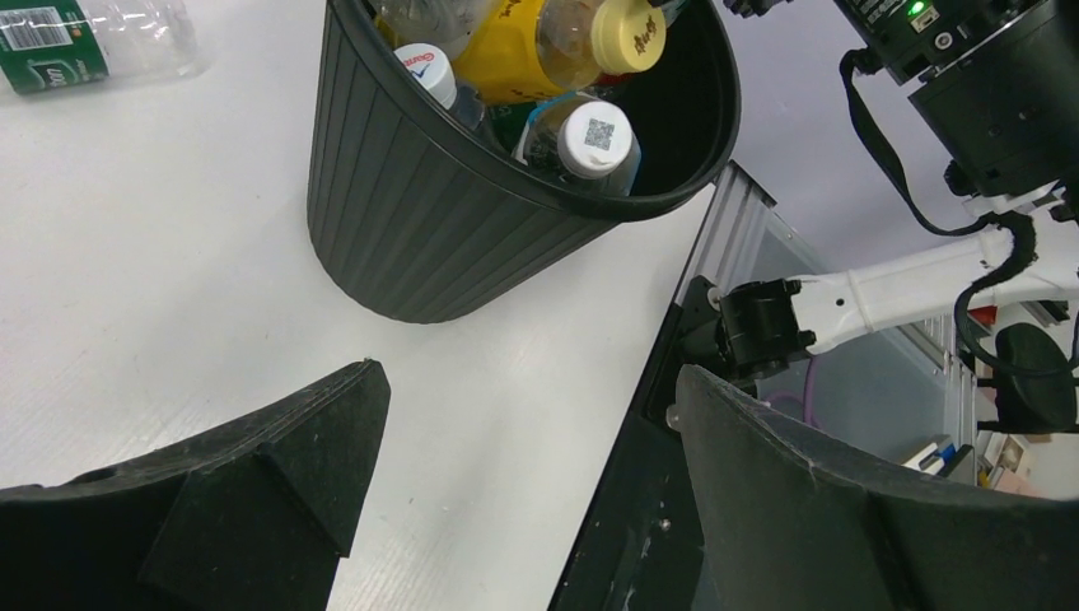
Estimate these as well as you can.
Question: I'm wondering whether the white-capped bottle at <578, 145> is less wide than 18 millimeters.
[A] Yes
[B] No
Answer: B

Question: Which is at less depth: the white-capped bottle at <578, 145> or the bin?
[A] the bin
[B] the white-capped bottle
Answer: B

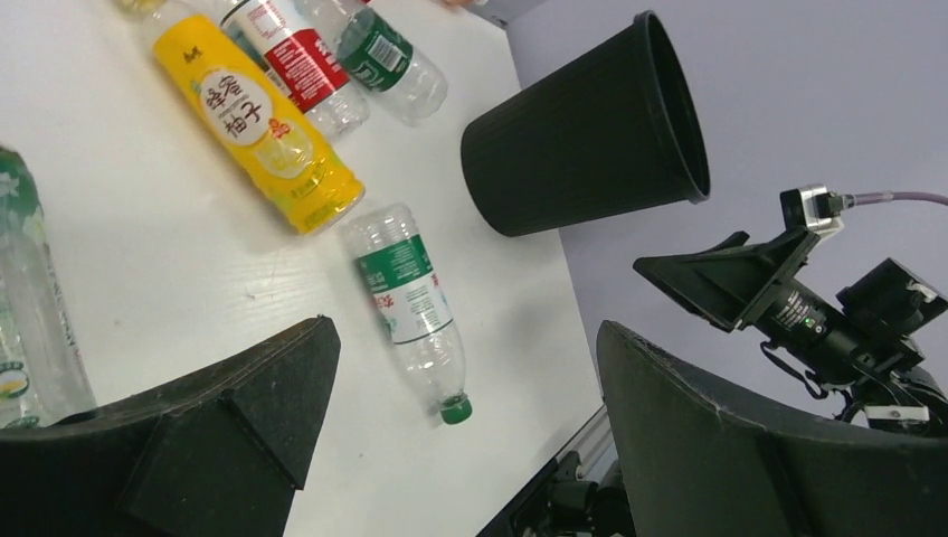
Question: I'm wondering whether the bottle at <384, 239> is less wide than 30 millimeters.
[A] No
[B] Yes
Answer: A

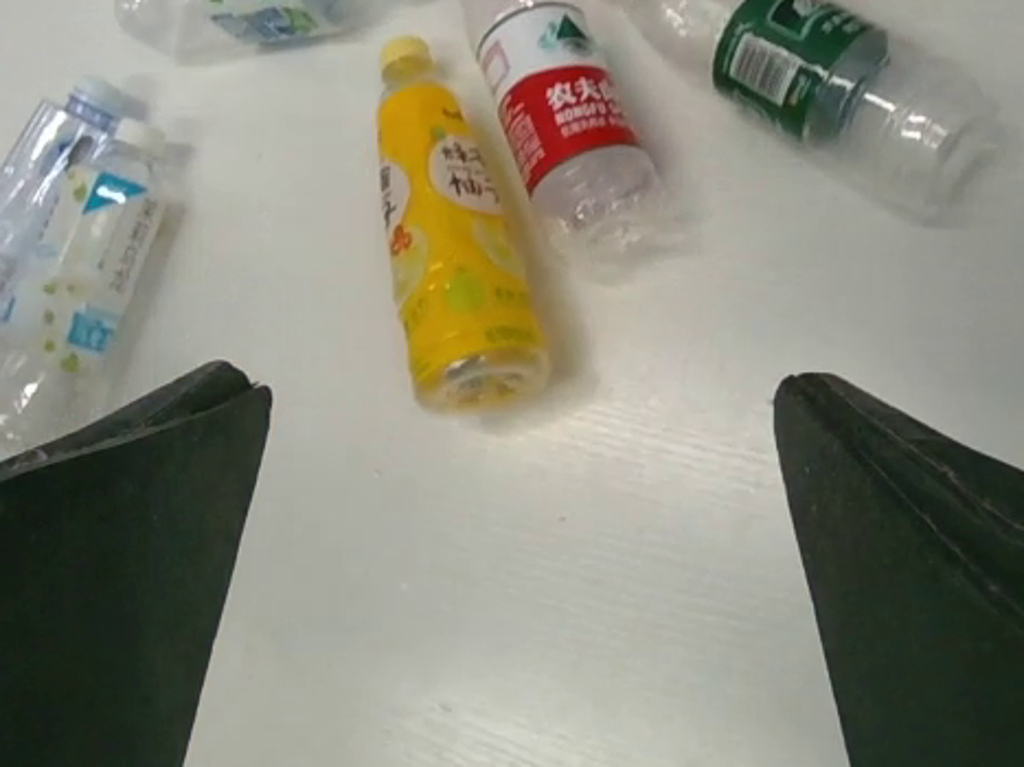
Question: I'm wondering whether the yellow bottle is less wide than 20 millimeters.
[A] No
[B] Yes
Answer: A

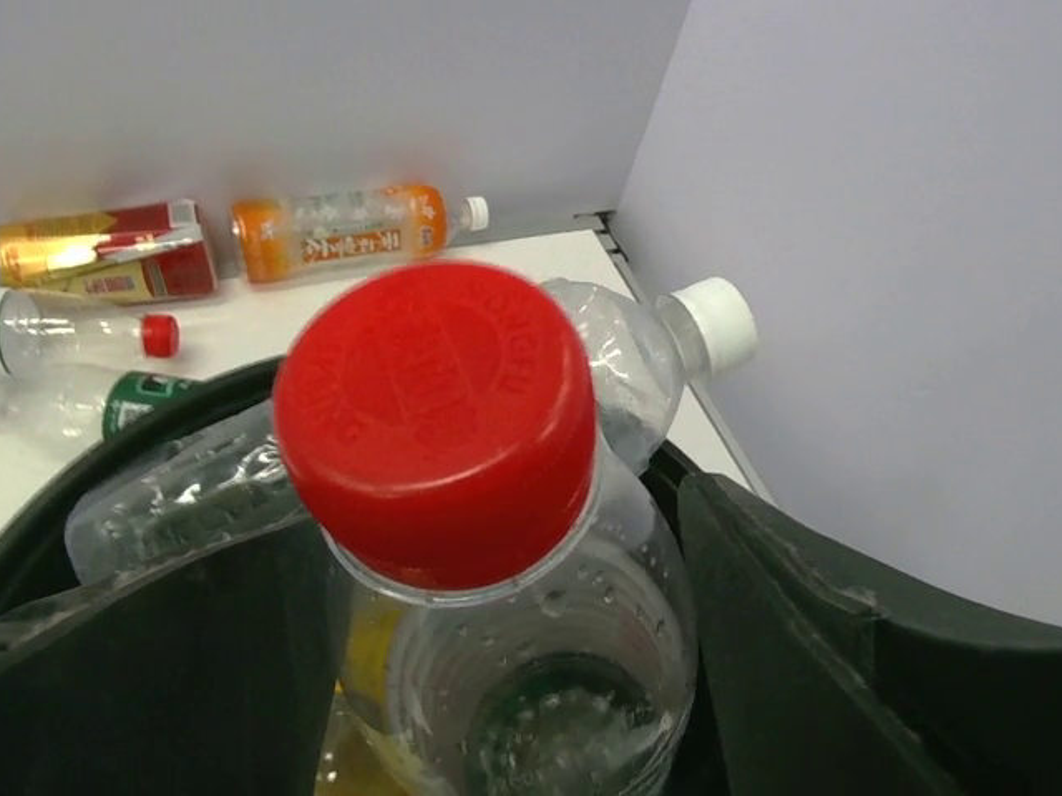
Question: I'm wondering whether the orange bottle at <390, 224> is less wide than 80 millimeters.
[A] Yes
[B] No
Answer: A

